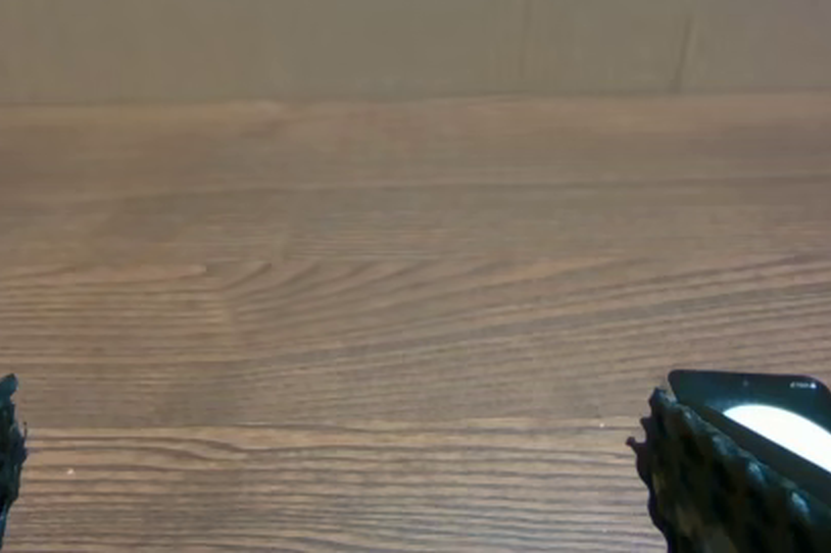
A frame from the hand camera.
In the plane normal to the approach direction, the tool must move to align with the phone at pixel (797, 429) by 20cm to the right and 15cm down.
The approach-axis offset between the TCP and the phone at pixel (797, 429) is 14cm.
